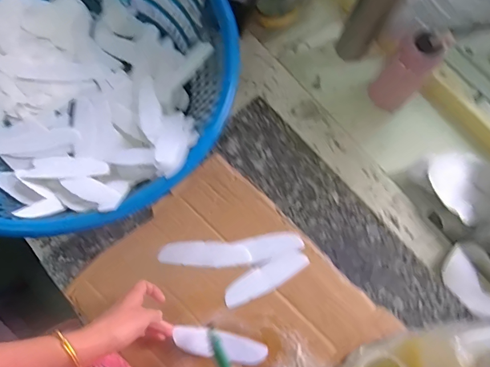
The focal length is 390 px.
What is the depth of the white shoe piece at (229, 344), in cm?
55.3
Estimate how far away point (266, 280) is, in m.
0.585
